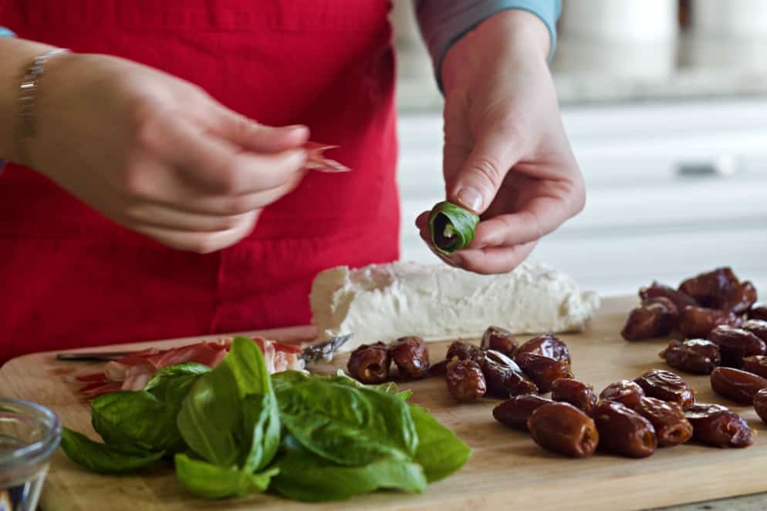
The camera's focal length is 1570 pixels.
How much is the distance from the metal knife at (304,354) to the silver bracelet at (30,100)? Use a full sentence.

The straight-line distance between the metal knife at (304,354) and the silver bracelet at (30,100) is 10.3in.

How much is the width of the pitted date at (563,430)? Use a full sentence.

The pitted date at (563,430) is approximately 0.9in in width.

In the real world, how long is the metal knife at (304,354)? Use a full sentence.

The overall length of the metal knife at (304,354) works out to 6.9in.

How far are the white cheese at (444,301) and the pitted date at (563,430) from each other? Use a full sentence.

The distance of the white cheese at (444,301) from the pitted date at (563,430) is about 9.5in.

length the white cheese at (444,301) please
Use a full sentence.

At full length, the white cheese at (444,301) measures close to 7.2in.

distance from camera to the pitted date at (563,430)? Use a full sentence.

The distance between the lens and the pitted date at (563,430) is 30.1in.

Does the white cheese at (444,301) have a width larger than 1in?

yes

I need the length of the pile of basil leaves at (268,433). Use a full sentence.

Tip to tip, the pile of basil leaves at (268,433) measures about 7.4in.

